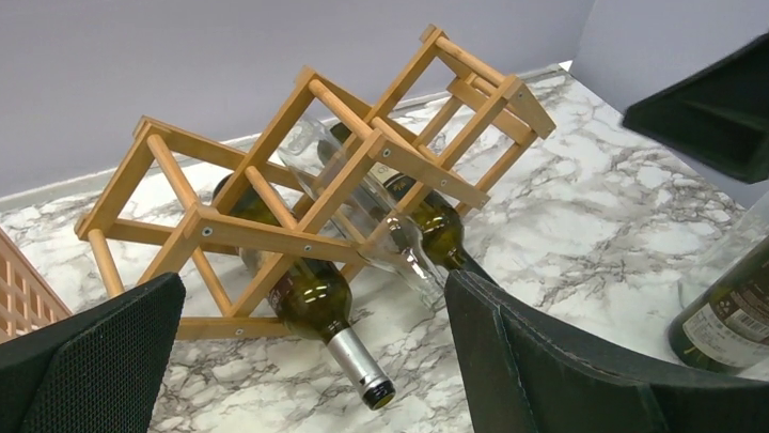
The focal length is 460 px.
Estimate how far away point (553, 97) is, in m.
0.809
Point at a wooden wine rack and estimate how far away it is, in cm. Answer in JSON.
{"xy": [210, 232], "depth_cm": 31.5}
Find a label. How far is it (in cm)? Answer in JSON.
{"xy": [736, 328], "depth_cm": 42.1}
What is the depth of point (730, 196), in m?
0.657
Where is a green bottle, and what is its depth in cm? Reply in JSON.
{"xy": [437, 217], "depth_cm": 48.4}
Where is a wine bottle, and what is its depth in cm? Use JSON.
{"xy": [308, 297], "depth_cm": 42.3}
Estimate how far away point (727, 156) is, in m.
0.221
